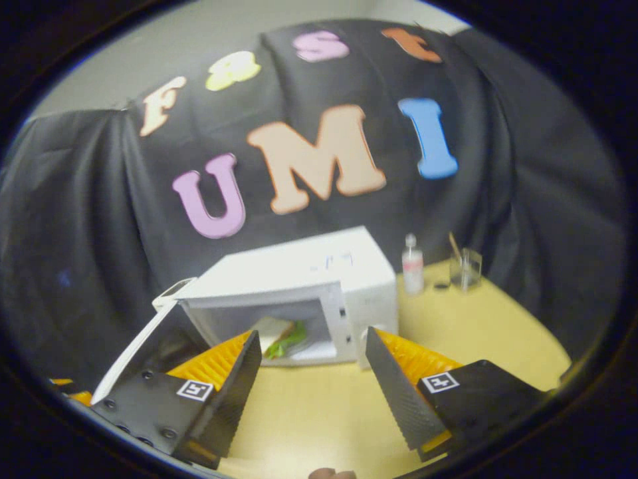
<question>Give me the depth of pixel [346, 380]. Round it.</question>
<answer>~35 centimetres.</answer>
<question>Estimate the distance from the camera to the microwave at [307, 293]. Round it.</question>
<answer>~33 centimetres.</answer>
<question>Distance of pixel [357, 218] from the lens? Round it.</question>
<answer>~68 centimetres.</answer>
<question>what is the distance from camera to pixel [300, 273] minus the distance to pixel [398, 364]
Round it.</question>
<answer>~29 centimetres.</answer>
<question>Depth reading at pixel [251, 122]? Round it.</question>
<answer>~57 centimetres.</answer>
